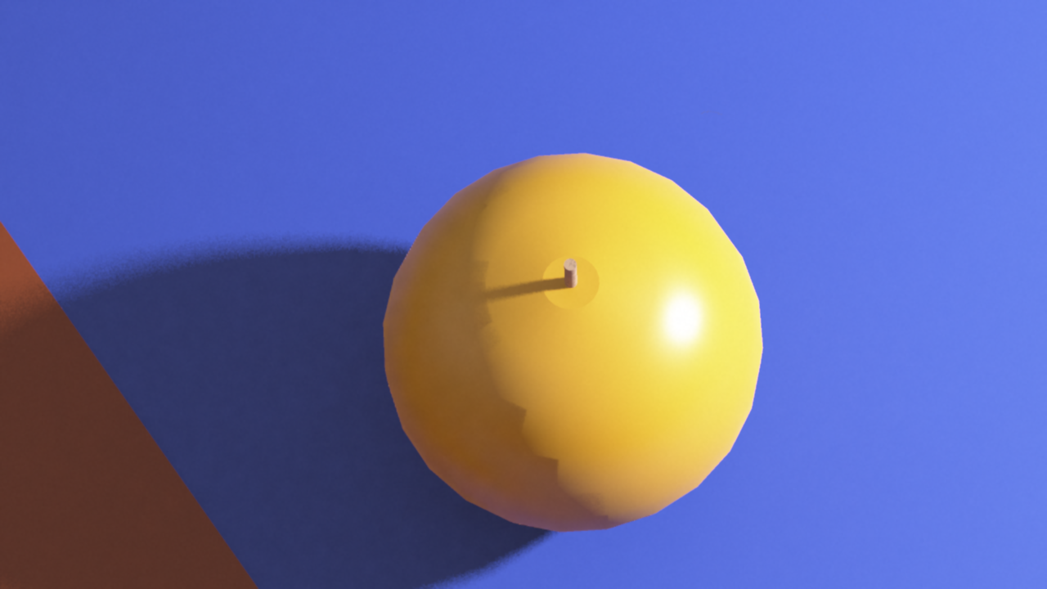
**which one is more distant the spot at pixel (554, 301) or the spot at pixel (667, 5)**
the spot at pixel (667, 5)

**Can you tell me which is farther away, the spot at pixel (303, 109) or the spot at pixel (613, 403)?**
the spot at pixel (303, 109)

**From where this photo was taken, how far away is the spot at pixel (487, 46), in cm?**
approximately 72.1 cm

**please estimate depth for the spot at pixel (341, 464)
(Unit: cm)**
approximately 68.6 cm

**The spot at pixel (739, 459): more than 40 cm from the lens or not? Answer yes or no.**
yes

